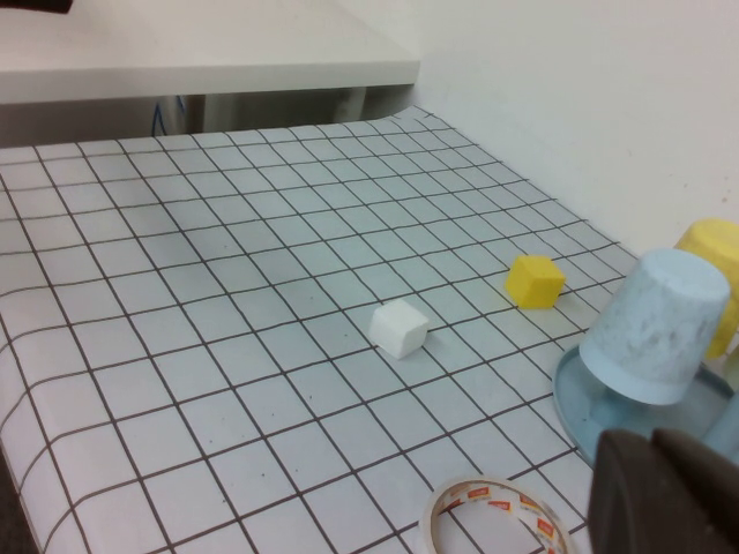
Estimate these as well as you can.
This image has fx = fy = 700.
Question: Tell me whether the spot at (420, 154) is closer to the camera than the spot at (407, 69).
Answer: Yes.

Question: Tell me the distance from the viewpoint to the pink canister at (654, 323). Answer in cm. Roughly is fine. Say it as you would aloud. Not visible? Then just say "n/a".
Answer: n/a

Question: Locate any cup with one point. Not visible? Then just say "n/a".
Answer: (656, 326)

